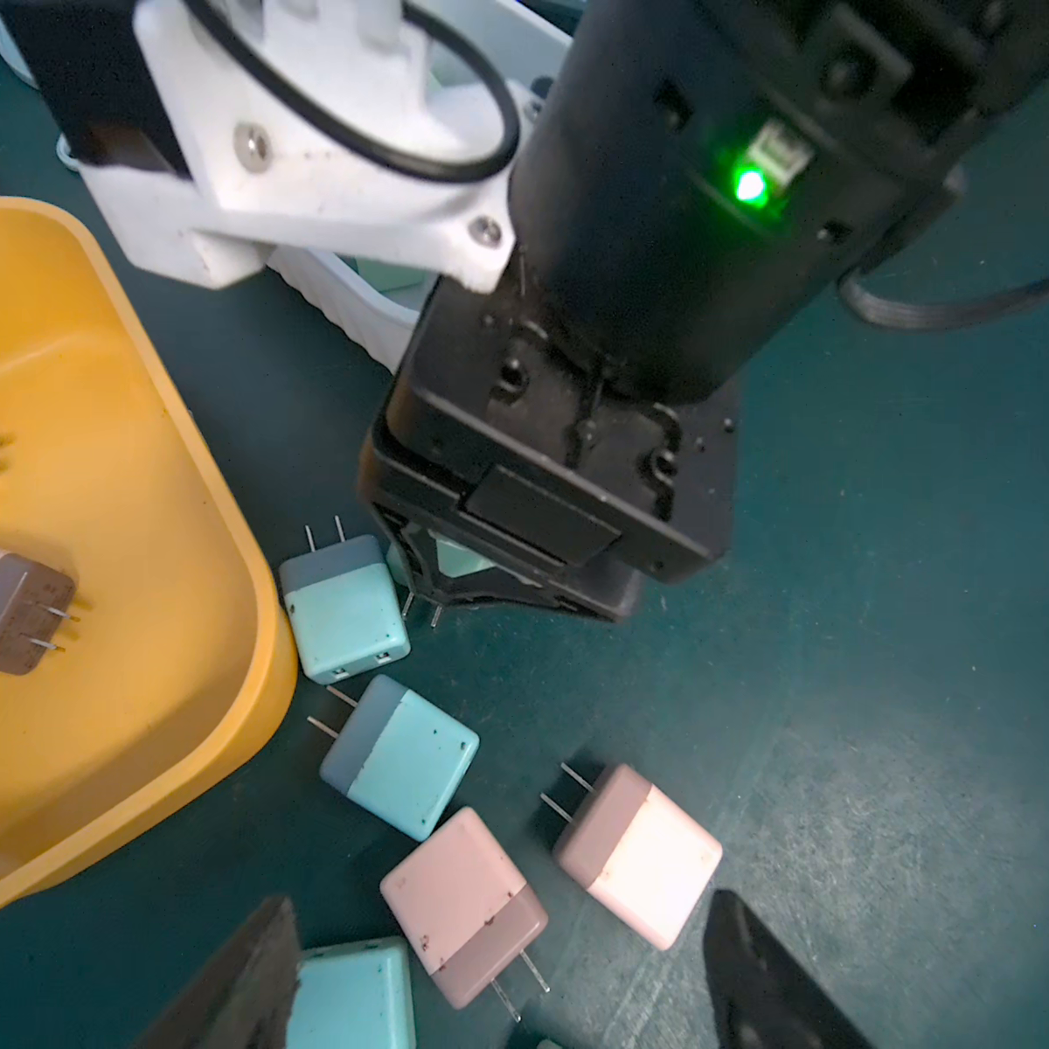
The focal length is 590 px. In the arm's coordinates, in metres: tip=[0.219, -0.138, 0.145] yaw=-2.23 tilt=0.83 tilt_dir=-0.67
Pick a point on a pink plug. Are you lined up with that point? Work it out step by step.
Pink plug: at (453, 890)
Where the gripper would land, going straight down: (499, 841)
Gap right in the image ≈ -0.015 m
Gap up in the image ≈ -0.014 m
Image right, in the arm's axes = (cos(yaw), sin(yaw)) = (cos(-2.23), sin(-2.23)) = (-0.612, -0.790)
Image up, in the arm's axes = (-sin(yaw), cos(yaw)) = (0.790, -0.612)
Move = gap right · image right + gap up · image up = -0.015 · (-0.612, -0.790) + (-0.014) · (0.790, -0.612) = (-0.002, 0.020) m
Target = tip + move = (0.219, -0.138) + (-0.002, 0.020) = (0.217, -0.118) m
Distance to move = √((-0.002)² + 0.020²) = 0.02010 m
Lined up (within 0.02 m)? 0.02010 ≥ 0.02, so no
